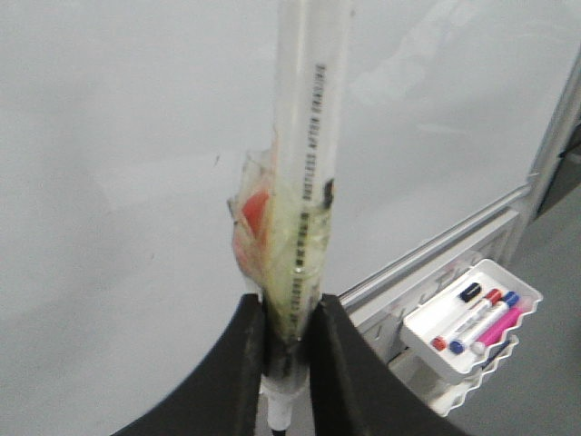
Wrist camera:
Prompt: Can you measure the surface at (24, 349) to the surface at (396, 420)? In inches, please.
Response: 7.2 inches

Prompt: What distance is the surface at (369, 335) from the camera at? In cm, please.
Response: 48.3 centimetres

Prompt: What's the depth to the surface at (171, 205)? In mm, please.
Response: 207 millimetres

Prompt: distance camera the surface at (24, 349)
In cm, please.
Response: 19.1 centimetres

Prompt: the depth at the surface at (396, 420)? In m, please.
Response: 0.065 metres

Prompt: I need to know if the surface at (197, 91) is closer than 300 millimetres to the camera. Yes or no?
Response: Yes

